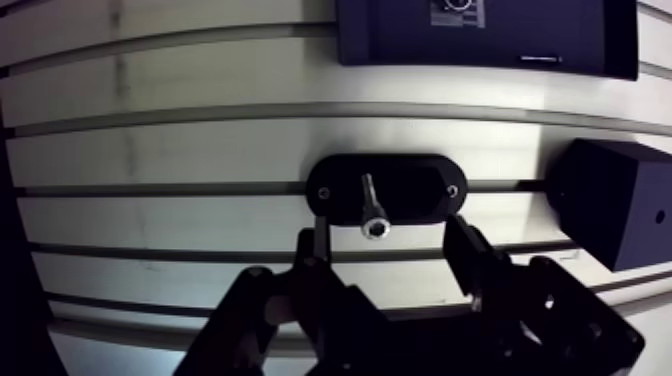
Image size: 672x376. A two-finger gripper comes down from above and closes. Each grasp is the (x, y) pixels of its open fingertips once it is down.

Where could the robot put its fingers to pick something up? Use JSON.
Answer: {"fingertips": [[383, 161], [387, 240]]}

